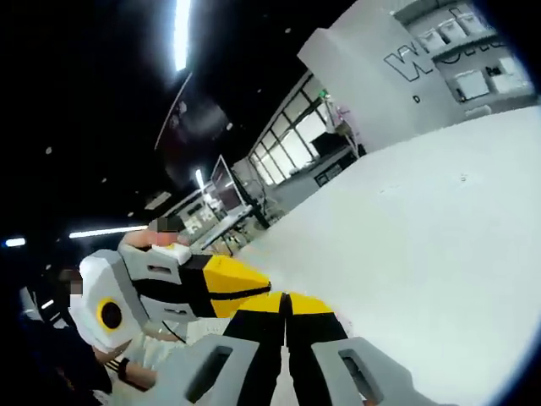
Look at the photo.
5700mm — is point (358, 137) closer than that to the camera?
yes

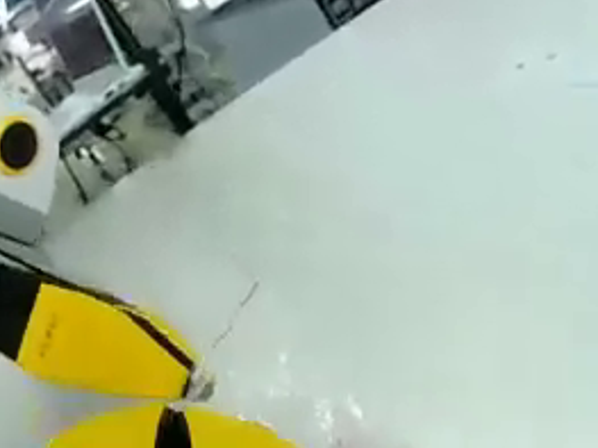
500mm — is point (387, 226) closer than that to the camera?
yes

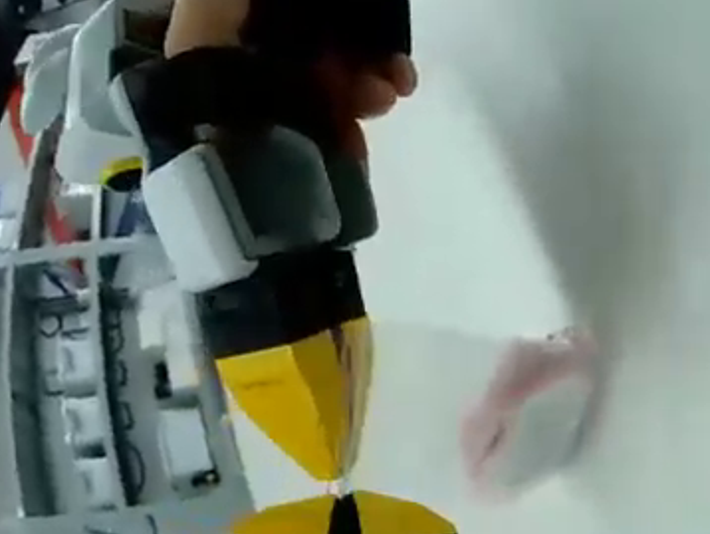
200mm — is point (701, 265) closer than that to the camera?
yes

